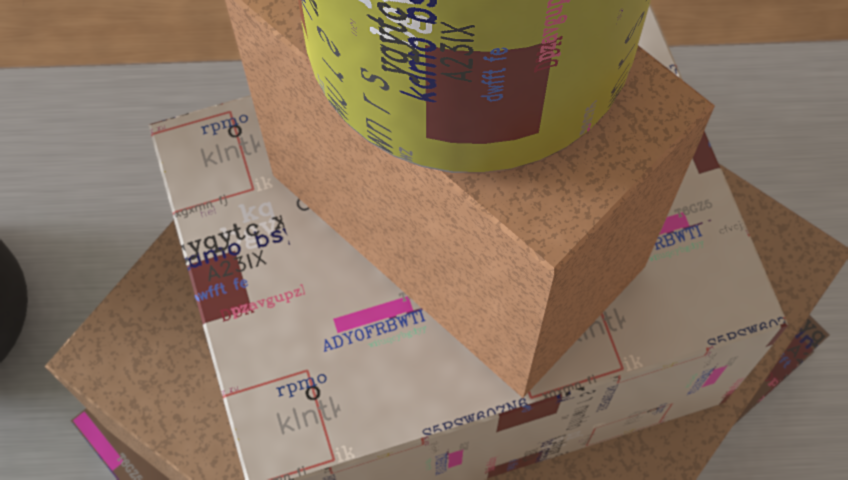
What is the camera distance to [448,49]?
0.715 feet

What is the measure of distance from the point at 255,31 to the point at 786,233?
0.235 meters

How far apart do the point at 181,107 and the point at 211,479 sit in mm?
226

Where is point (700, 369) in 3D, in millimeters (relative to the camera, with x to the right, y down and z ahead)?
(75, 35, 377)

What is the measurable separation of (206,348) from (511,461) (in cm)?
10.6

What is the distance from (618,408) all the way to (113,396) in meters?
0.162

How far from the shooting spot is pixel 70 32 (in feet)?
4.543

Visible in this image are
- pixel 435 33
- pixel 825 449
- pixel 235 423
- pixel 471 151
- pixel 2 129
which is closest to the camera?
pixel 435 33

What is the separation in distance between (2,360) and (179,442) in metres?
0.165

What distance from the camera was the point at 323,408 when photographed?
0.352 m

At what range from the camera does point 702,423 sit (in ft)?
1.432

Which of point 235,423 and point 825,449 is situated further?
point 825,449

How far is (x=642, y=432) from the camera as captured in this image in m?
0.435

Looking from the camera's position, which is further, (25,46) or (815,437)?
(25,46)

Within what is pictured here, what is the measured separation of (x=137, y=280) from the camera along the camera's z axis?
45.4cm

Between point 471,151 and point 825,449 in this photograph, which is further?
point 825,449

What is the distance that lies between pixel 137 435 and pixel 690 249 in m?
0.185

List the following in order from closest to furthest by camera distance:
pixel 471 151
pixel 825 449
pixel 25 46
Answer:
pixel 471 151 → pixel 825 449 → pixel 25 46

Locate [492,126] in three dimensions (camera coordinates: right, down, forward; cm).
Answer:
(1.2, -2.0, 24.4)

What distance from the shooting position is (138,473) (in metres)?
0.527

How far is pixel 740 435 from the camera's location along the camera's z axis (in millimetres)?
557

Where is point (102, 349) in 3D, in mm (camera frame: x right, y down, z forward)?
(-104, 35, 446)

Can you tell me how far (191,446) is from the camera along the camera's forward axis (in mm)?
435
